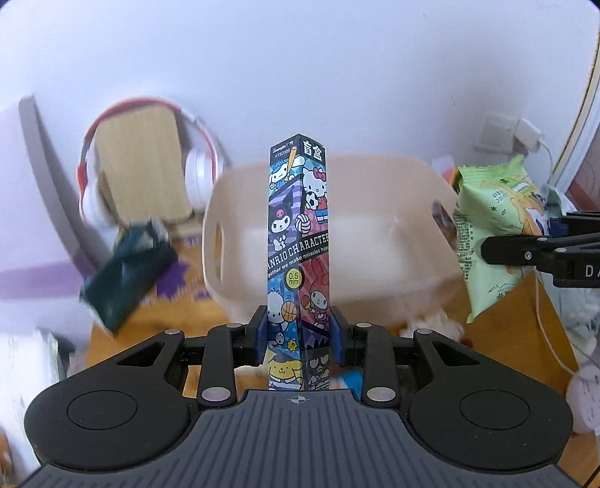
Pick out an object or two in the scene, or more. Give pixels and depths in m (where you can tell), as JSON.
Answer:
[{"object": "dark green packet", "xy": [128, 274], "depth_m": 0.329}, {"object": "tall Sanrio pen box", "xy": [299, 240], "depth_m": 0.134}, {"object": "beige basket", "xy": [375, 240], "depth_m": 0.403}, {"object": "plush toy", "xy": [431, 325]}]

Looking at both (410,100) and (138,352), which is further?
(410,100)

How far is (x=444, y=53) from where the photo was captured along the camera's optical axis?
31.1 centimetres

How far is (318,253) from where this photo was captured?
140mm

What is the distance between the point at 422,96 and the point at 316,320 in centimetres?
43.2

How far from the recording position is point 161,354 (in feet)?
0.253

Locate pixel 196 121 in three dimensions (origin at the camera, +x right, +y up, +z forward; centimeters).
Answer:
(-14.8, 19.2, 35.2)

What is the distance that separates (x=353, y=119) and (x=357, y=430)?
474mm

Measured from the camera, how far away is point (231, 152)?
1.387 feet

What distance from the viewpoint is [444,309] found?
13.86 inches

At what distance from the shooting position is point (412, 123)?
418mm

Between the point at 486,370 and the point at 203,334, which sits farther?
the point at 203,334

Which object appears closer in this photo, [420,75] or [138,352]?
[138,352]

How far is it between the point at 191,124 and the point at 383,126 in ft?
1.040

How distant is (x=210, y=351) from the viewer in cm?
8.3

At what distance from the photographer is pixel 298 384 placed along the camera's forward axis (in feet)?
0.408

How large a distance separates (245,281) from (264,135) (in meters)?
0.235

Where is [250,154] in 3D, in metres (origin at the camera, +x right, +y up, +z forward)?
(-0.079, 0.164, 0.439)
